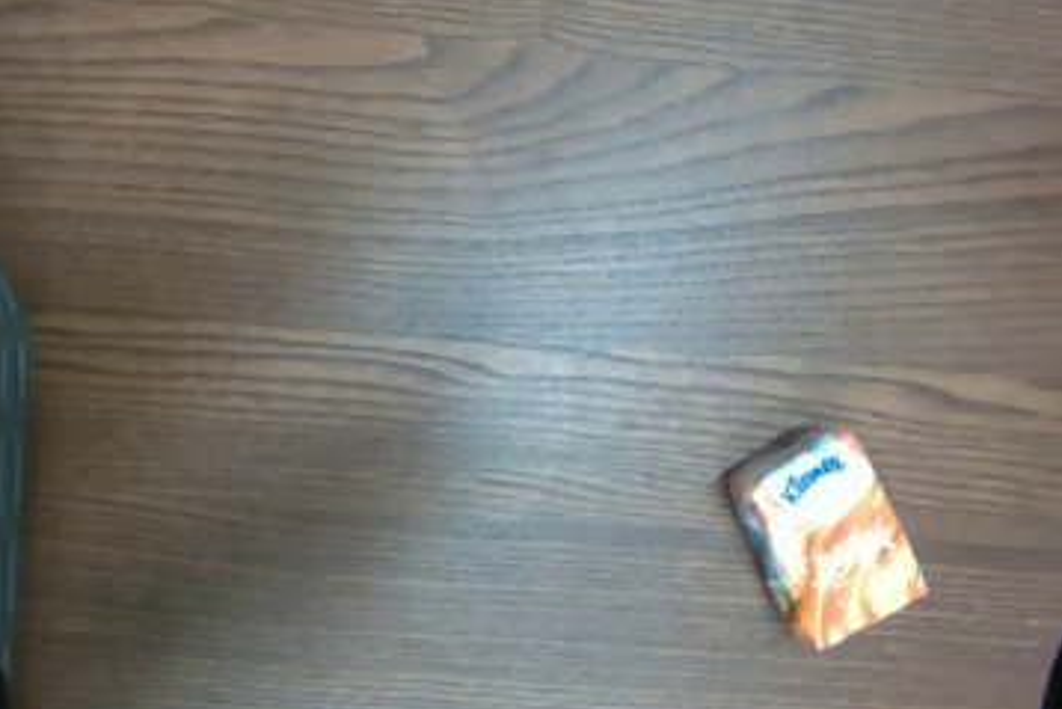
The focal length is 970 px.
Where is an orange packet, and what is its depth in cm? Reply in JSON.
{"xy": [829, 541], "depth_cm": 37.5}
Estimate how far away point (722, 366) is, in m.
0.403
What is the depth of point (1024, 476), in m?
0.415
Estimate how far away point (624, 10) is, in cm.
40.2
